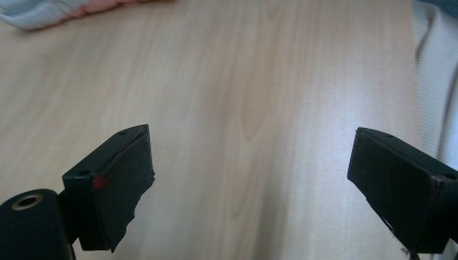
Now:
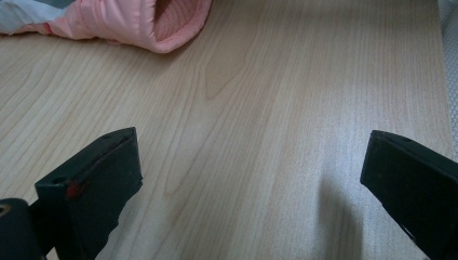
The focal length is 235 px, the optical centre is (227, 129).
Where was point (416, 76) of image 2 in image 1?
[397, 103]
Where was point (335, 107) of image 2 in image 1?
[341, 135]
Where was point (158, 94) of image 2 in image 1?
[209, 136]
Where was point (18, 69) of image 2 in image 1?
[89, 124]
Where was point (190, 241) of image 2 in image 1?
[257, 241]
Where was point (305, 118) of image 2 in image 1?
[321, 146]
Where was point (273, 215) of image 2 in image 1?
[308, 218]
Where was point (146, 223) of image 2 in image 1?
[225, 234]
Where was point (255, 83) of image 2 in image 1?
[281, 120]
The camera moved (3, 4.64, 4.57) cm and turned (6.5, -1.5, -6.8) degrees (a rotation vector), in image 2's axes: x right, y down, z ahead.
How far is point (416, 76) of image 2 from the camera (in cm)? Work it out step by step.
In image 1: (397, 103)
Lens distortion: small
With the camera's turn undone = (397, 103) rotated by (-6.5, 1.5, 6.8) degrees = (407, 150)
Shift in y = 150 − 76 = 74 px
Pixels from centre = 150 − 129 = 21 px
Depth = (focal length × move down − pixels from centre × move ahead) / shift = (235 × 4.64 − 21 × 4.57) / 74 = (1090.4 − 95.97) / 74 = 994.43 / 74 = 13.4 cm
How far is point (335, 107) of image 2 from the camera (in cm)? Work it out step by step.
In image 1: (341, 135)
Lens distortion: small
With the camera's turn undone = (341, 135) rotated by (-6.5, 1.5, 6.8) degrees = (347, 176)
Shift in y = 176 − 107 = 69 px
Pixels from centre = 176 − 129 = 47 px
Depth = (focal length × move down − pixels from centre × move ahead) / shift = (235 × 4.64 − 47 × 4.57) / 69 = (1090.4 − 214.79) / 69 = 875.61 / 69 = 12.7 cm
